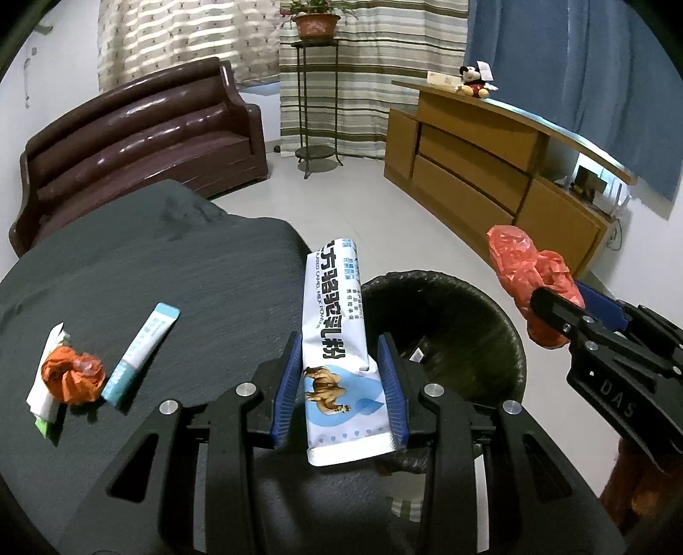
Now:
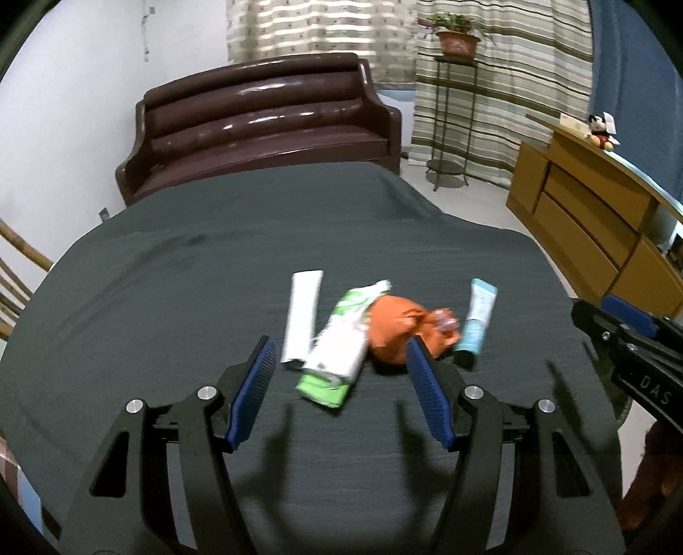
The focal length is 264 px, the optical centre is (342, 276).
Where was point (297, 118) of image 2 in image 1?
[164, 136]
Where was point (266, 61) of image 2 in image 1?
[131, 84]
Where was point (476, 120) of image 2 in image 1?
[343, 98]
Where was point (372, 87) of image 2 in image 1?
[234, 88]
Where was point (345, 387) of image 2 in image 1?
[49, 422]
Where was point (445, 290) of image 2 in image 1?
[129, 324]
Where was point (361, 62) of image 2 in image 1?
[222, 65]
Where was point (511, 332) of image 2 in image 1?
[175, 367]
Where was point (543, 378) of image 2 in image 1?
hidden
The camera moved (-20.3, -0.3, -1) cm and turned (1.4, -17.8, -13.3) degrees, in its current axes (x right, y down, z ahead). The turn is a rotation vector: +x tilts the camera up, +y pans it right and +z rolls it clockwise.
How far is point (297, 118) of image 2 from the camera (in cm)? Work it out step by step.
Match in image 1: (164, 136)
Lens distortion: too large to triangulate
Depth ~ 162.4 cm
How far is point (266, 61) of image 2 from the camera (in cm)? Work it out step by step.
Match in image 1: (131, 84)
Lens distortion: too large to triangulate
Depth ~ 139.9 cm
